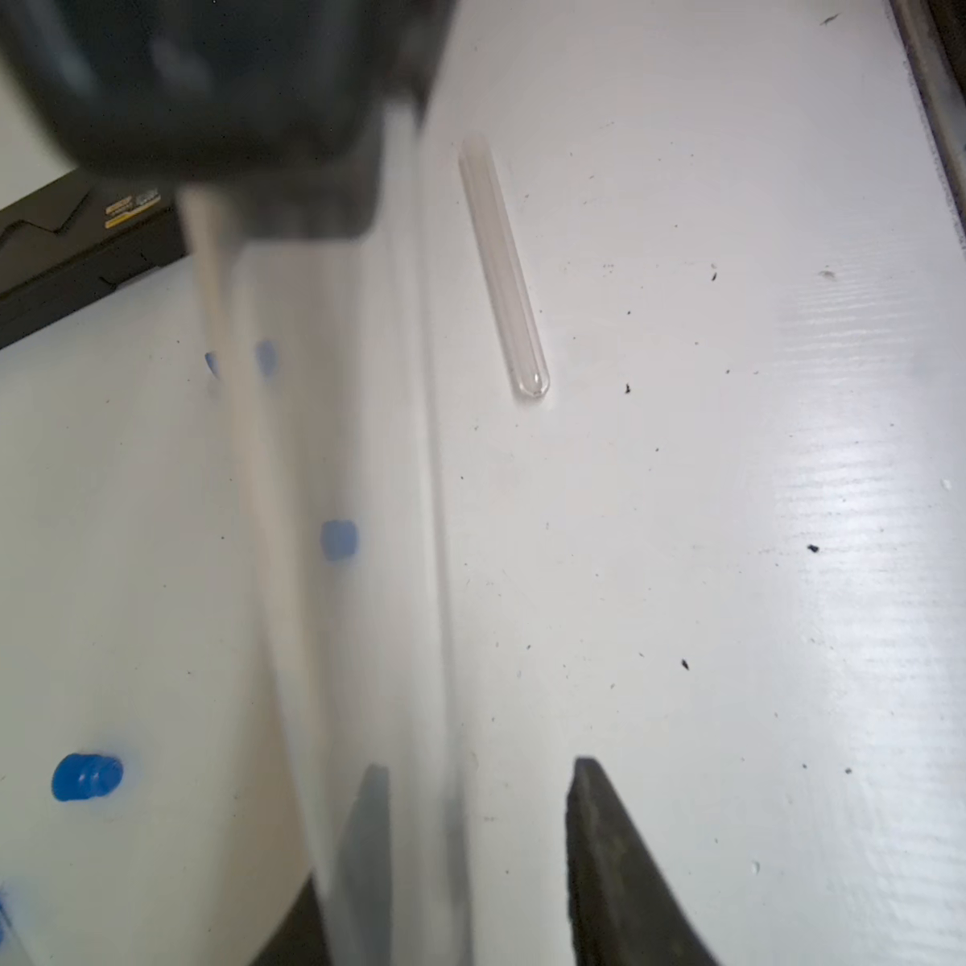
**which direction in depth does the black case at pixel (56, 249) travel to get to the blue stopper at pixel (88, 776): farther from the camera or closer to it?
[1] closer
[2] farther**
1

**Starting at the blue stopper in the picture, would you move down or up to reach the black case at pixel (56, 249)?
[1] down
[2] up**
2

**Which sideways direction, as seen in the image, moves the gripper toward the black case at pixel (56, 249)?
[1] left
[2] right**
1

**Move the blue stopper, not the camera: which way, horizontally, gets it centred in the image?
[1] left
[2] right**
2

